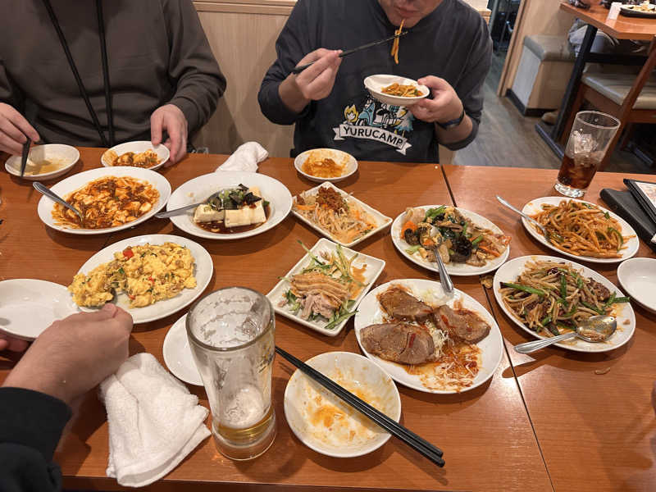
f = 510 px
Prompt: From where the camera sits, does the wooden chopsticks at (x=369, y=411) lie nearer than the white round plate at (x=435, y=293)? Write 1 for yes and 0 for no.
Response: 1

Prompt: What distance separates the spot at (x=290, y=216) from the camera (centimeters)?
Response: 89.7

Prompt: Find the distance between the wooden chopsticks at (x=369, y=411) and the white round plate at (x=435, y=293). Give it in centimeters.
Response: 23.5

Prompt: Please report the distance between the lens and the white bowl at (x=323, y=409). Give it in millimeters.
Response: 585

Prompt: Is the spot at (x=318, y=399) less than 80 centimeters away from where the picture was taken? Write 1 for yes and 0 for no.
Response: 1

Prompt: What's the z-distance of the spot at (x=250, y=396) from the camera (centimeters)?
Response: 53.9

